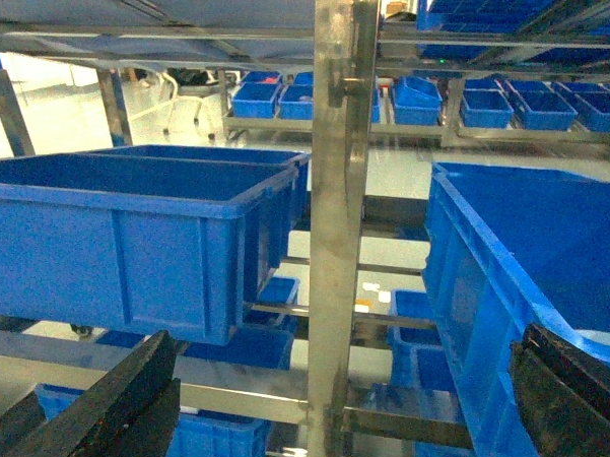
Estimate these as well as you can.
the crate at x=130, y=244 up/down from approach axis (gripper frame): 14.9cm down.
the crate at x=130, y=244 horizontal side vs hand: Left.
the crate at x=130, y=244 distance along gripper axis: 31.7cm.
